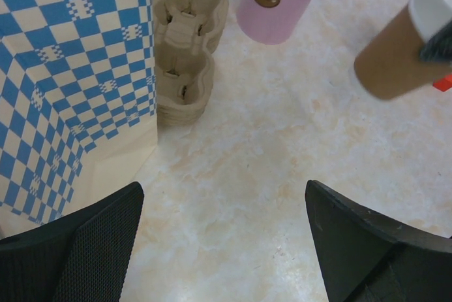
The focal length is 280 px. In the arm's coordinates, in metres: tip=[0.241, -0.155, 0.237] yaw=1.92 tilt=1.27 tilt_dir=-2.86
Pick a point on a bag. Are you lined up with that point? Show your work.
Bag: pixel (40, 79)
Where the gripper would land, going straight down: (188, 235)
Error right in the image ≈ -0.110 m
Error up in the image ≈ 0.064 m
Image right, in the arm's axes = (cos(yaw), sin(yaw)) = (cos(1.92), sin(1.92)) = (-0.342, 0.940)
Image up, in the arm's axes = (-sin(yaw), cos(yaw)) = (-0.940, -0.342)
Move = error right × image right + error up × image up = -0.110 × (-0.342, 0.940) + 0.064 × (-0.940, -0.342) = (-0.023, -0.125) m
Goal = tip + move = (0.241, -0.155) + (-0.023, -0.125) = (0.218, -0.280) m
Length of the move = √((-0.023)² + (-0.125)²) = 0.127 m
Lined up (within 0.02 m)? 0.127 ≥ 0.02, so no
